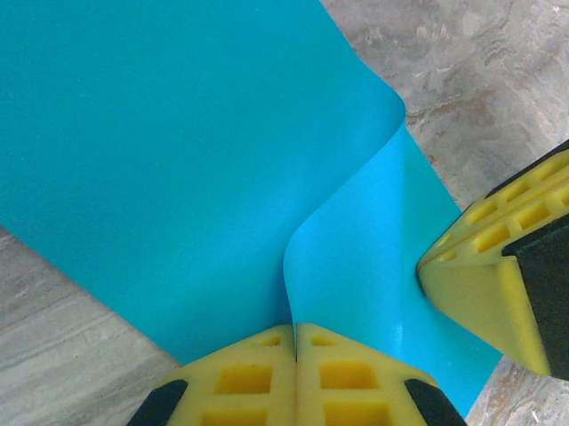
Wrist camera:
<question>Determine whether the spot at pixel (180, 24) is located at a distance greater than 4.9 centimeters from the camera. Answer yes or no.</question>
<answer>yes</answer>
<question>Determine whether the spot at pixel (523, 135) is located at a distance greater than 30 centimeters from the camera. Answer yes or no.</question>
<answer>no</answer>
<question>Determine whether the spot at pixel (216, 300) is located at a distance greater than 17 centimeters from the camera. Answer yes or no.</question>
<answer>no</answer>
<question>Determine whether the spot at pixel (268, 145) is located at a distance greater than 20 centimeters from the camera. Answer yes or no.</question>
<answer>no</answer>
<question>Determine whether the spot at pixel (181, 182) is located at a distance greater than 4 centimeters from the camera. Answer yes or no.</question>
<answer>yes</answer>
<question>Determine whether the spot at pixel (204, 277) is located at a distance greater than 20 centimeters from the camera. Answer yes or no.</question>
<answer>no</answer>
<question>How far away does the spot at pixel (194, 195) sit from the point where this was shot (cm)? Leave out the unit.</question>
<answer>8.7</answer>
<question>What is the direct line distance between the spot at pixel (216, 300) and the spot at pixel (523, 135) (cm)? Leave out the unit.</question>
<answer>14.6</answer>
